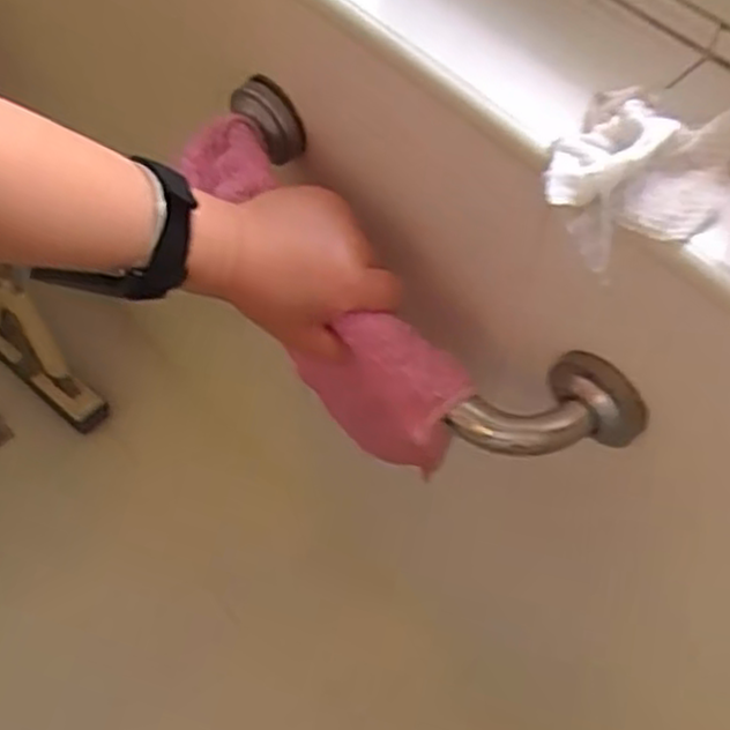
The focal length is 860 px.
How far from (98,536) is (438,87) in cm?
120.8

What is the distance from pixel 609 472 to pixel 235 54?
981 millimetres

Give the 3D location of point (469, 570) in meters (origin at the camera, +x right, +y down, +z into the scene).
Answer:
(0.174, 0.341, 1.447)

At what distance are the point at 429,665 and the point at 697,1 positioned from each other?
119.8cm

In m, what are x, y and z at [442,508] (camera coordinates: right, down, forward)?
(0.133, 0.245, 1.477)

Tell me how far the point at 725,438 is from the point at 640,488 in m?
0.170

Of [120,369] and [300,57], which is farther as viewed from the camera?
[120,369]

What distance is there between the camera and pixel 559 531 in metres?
1.399

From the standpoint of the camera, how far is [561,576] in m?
1.396

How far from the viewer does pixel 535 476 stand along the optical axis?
4.621 feet

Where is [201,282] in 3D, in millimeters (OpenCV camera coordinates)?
(-90, -45, 469)

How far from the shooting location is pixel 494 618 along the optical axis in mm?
1420

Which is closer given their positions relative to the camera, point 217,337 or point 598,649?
point 598,649

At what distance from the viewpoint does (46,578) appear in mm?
1403

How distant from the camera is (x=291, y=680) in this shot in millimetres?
1418

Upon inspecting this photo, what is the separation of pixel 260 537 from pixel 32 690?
421 millimetres

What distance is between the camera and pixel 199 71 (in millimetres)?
585

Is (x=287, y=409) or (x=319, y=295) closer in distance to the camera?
(x=319, y=295)

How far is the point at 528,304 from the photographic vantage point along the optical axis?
0.499m

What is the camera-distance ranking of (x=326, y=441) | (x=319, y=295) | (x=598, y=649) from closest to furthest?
(x=319, y=295) → (x=598, y=649) → (x=326, y=441)

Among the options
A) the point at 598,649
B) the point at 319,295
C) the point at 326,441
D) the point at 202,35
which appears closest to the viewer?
the point at 319,295

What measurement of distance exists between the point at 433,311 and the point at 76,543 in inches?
41.86

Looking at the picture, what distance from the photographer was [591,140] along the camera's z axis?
39.2 centimetres
